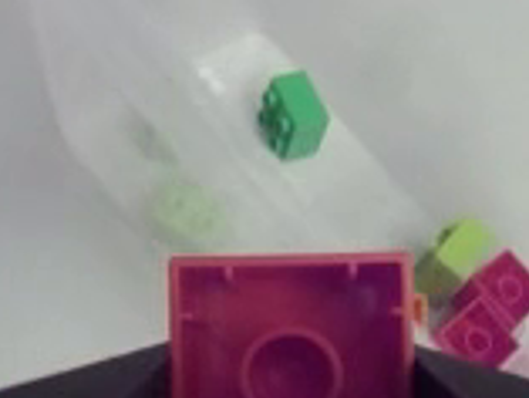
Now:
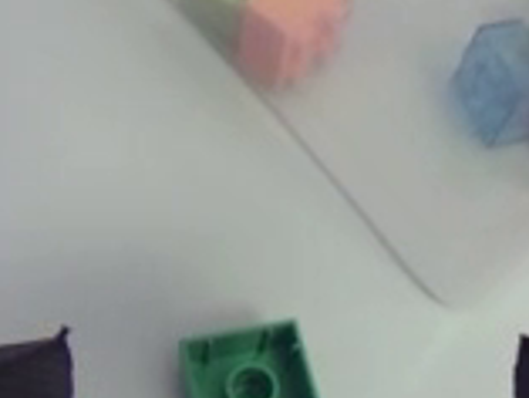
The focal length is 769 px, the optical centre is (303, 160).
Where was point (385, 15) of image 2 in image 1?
hidden
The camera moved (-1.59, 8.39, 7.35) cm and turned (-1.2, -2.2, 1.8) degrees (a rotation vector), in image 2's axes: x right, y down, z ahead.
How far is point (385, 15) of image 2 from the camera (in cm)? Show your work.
Match in image 1: hidden, so can't triangulate
Estimated depth ≈ 17.8 cm
